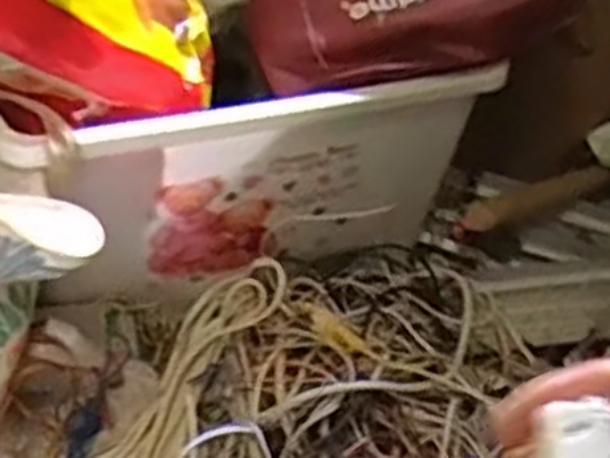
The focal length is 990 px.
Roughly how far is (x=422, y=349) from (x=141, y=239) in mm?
302

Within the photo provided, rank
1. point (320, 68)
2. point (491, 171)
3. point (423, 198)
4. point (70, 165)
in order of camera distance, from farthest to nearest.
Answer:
point (491, 171), point (423, 198), point (320, 68), point (70, 165)

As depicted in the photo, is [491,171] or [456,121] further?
[491,171]

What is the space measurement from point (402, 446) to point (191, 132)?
0.349m

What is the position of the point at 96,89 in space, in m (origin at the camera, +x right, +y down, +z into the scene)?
(-0.177, -0.118, 0.844)

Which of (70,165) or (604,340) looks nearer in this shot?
(70,165)

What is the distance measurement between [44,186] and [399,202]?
1.228 ft

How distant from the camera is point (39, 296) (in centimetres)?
91.8

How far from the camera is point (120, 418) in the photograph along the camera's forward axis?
0.946 meters

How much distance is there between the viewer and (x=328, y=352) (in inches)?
37.13

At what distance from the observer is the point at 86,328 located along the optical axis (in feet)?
3.096

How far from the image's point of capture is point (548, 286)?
3.517 feet

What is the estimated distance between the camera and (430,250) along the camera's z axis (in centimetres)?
117.6

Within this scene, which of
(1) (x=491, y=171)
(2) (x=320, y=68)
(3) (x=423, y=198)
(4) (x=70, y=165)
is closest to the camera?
(4) (x=70, y=165)

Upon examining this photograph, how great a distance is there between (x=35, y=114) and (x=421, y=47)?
356 millimetres

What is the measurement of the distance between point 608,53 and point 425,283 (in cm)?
40.9

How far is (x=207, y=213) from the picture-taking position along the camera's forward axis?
96.9 centimetres

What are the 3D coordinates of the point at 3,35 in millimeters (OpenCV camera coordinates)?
(-241, -154, 798)

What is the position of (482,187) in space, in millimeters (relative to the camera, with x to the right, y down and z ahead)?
(220, -51, 1239)

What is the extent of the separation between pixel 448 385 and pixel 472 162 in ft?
1.256

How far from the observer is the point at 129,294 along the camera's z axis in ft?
3.174

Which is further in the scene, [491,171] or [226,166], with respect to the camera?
[491,171]

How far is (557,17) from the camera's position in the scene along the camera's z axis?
3.111 ft
